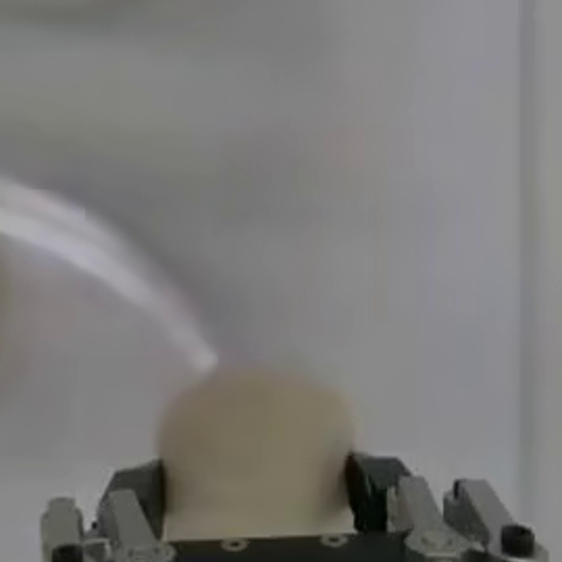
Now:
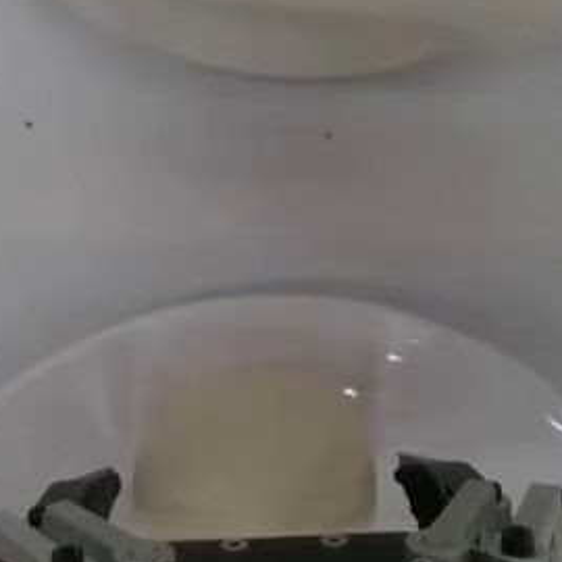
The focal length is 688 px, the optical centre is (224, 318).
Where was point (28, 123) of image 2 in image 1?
out of view
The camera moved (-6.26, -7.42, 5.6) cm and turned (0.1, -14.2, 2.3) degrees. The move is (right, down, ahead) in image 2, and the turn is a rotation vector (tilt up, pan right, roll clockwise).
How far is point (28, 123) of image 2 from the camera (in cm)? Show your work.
Match in image 1: out of view, so can't triangulate
Depth ≈ 23.5 cm
